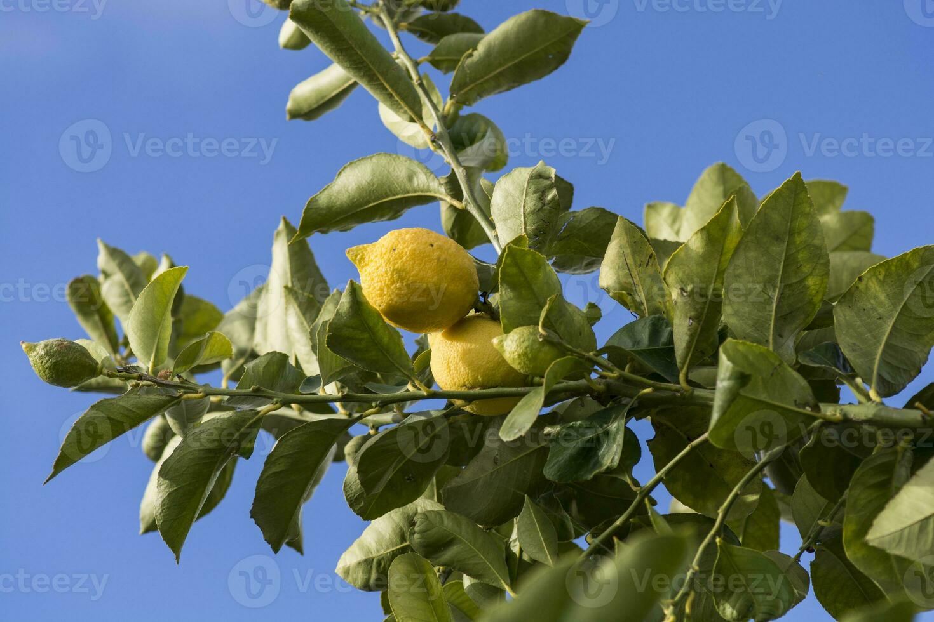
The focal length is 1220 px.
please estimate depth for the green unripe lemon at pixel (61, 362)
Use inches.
28.3 inches

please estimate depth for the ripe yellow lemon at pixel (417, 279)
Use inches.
29.6 inches

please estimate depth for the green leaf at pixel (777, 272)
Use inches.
27.1 inches

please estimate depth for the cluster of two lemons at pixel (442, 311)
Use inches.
30.0 inches

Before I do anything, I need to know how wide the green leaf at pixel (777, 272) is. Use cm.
5.5 centimetres

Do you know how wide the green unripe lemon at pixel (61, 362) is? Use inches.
1.1 inches

